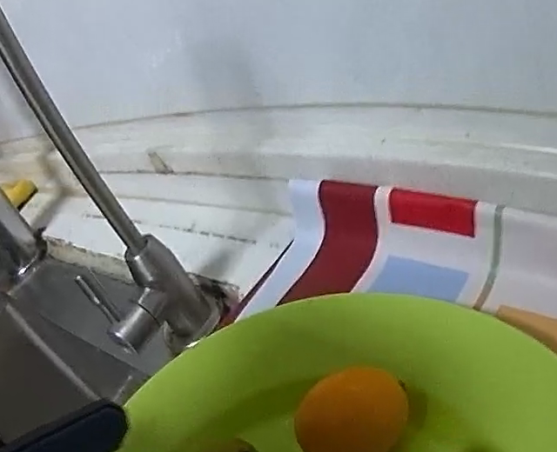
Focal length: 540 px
- what depth is the spot at [520, 299] at
(Unit: inches) Format: JSON
- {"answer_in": 7.7}
- At what distance from the camera does the spot at [57, 434] appear (inches)? Format: JSON
- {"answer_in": 5.9}
- I want to know how far the spot at [526, 138] is from the camera. (Unit: inches) Format: JSON
- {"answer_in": 7.6}
- Which of the spot at [41, 62] and the spot at [229, 350] is at the front, depth-wise? Format: JSON
- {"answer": "spot at [229, 350]"}
- Need to know the nearer one: the spot at [250, 100] or the spot at [452, 396]. Format: JSON
- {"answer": "spot at [452, 396]"}
- Distance of the spot at [250, 100] relative to the spot at [526, 138] (inches)? Format: JSON
- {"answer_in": 5.9}
